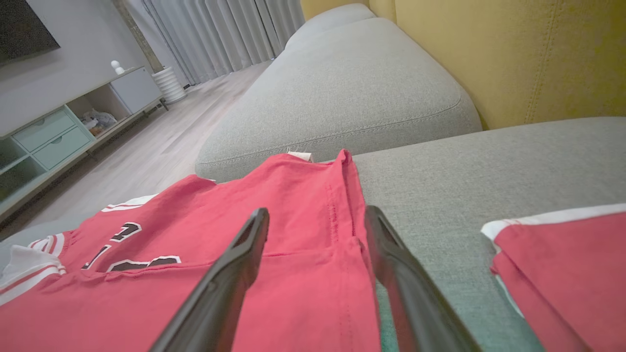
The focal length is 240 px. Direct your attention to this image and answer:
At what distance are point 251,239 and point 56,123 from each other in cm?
244.5

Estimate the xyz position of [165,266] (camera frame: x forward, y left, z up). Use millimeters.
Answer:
(185, 115, -55)

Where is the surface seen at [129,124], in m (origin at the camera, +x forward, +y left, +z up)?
(2.589, 2.019, 0.773)

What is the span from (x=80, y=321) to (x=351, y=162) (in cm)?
25.4

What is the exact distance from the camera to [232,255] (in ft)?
0.262

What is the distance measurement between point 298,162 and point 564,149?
238mm

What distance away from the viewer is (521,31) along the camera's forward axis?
286 millimetres

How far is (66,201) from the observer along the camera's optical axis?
1.539m

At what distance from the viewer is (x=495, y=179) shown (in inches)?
7.21

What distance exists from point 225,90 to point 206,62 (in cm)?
112.9

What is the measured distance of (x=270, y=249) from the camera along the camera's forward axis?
0.591 ft

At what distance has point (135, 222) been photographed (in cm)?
23.4

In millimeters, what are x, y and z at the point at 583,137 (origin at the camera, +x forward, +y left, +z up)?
(201, -240, 51)

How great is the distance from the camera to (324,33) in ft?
3.397

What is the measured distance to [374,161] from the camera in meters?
0.259

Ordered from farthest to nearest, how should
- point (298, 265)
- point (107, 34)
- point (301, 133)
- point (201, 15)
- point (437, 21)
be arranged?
point (201, 15), point (107, 34), point (437, 21), point (301, 133), point (298, 265)

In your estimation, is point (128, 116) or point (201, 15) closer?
point (128, 116)

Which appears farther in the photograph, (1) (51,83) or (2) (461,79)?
(1) (51,83)

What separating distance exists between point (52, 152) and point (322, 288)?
236.5 centimetres

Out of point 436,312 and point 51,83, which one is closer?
point 436,312

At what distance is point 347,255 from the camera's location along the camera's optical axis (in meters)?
0.152

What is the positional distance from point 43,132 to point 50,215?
2.012 ft

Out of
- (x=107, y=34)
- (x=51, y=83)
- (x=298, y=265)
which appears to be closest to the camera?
(x=298, y=265)
